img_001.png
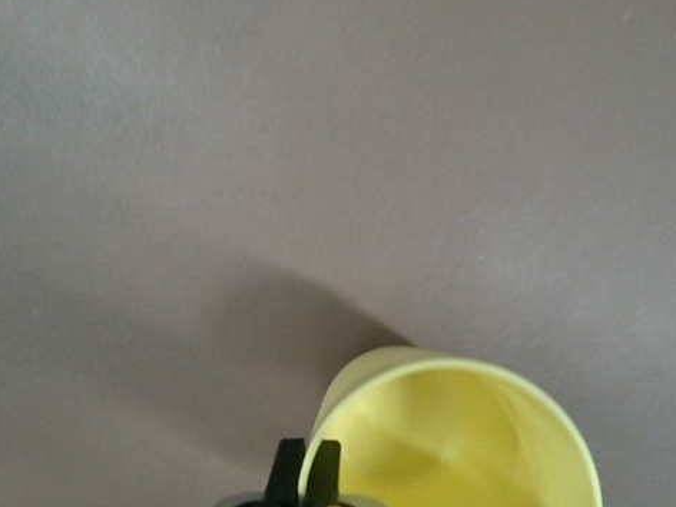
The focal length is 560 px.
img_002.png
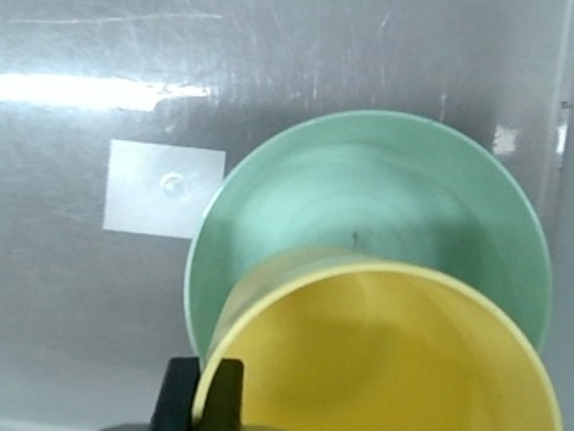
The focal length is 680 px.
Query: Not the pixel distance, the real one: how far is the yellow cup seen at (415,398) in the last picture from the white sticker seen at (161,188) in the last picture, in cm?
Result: Roughly 12.2cm in a straight line.
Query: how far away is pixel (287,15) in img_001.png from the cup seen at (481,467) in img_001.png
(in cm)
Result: approx 17.6cm
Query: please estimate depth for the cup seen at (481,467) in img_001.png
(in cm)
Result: Depth: 19.3cm.
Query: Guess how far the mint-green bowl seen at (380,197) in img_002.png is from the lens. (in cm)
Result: 26.8cm, roughly.
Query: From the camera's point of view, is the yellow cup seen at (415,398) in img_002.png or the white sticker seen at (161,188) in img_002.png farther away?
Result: The white sticker sits farther back.
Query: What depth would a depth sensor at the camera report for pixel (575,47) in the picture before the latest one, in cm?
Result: Its depth is about 20.9cm.
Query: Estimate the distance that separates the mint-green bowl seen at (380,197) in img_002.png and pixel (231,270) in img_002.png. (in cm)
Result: Best guess: 6.5cm.
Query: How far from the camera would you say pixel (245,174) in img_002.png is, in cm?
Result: 23.4cm or so.
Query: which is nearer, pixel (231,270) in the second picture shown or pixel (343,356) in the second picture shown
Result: The closer one is pixel (343,356) in the second picture shown.
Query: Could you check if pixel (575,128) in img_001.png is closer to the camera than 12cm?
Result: no
